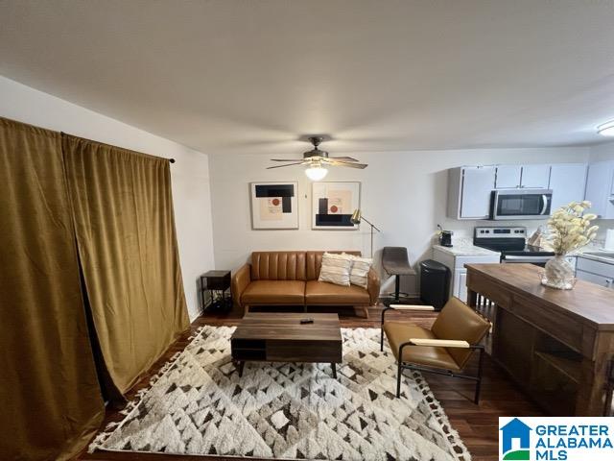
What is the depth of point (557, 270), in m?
1.799
